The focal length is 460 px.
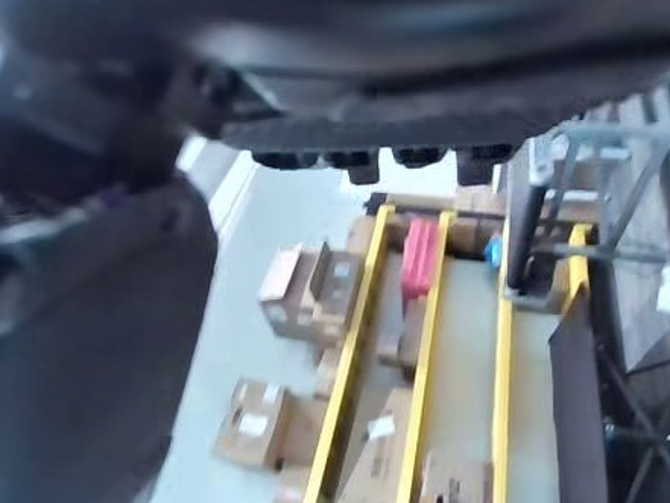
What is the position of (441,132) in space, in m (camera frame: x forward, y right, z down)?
(0.072, 0.017, -0.019)

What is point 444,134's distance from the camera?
0.238ft

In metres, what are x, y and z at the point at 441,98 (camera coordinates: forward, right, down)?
(0.061, 0.014, -0.020)

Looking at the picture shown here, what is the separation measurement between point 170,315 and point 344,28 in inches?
1.90

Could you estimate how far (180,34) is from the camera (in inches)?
1.99

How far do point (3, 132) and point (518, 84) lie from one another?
0.06m

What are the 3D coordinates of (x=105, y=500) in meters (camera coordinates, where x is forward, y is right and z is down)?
(0.068, -0.034, 0.037)

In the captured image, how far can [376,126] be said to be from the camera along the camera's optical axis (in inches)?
2.72

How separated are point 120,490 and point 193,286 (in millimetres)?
32

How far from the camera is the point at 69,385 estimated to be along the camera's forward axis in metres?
0.06

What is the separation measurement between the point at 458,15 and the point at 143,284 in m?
0.05

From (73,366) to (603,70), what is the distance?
0.243 feet

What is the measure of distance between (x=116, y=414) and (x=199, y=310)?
0.02m

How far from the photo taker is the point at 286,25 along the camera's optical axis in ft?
0.16

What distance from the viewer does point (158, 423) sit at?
74mm

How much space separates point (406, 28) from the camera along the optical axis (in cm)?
4.9

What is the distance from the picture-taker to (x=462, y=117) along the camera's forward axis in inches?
2.62

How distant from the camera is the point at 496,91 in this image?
59mm
